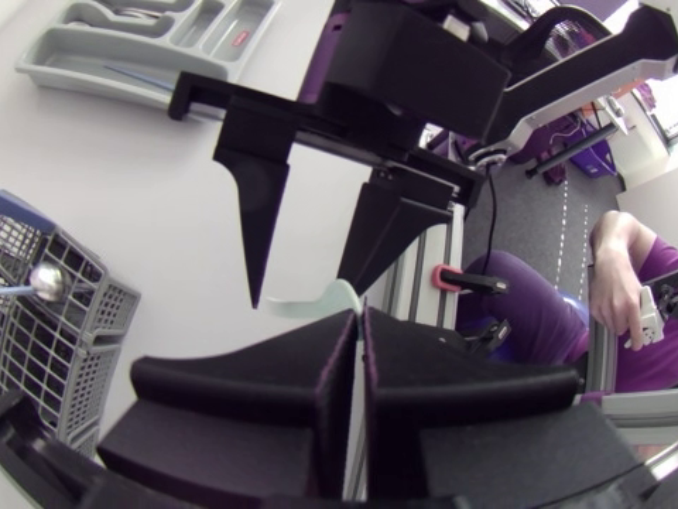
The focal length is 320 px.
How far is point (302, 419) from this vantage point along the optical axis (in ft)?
0.13

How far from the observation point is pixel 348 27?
91 millimetres

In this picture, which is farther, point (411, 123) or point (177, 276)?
point (177, 276)

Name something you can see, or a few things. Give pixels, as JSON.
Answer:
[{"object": "spoon", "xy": [311, 300]}]

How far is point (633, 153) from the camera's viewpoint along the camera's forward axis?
2.15 metres

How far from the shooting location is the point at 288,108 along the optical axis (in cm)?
11.6

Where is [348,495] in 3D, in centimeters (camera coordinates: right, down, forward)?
(0.4, 28.7, 30.1)

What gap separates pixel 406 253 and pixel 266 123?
281 mm

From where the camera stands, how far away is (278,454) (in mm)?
35

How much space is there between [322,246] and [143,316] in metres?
0.22

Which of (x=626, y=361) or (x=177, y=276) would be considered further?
(x=626, y=361)

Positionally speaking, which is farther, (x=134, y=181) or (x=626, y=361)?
(x=626, y=361)

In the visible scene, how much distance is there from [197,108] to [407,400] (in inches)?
5.23

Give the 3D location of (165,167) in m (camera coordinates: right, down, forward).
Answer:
(-0.203, -0.096, 0.324)

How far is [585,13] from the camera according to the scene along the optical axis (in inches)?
16.84

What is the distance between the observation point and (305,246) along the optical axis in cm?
36.5

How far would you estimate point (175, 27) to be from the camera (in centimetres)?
31.2

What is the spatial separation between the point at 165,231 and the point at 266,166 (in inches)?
9.79
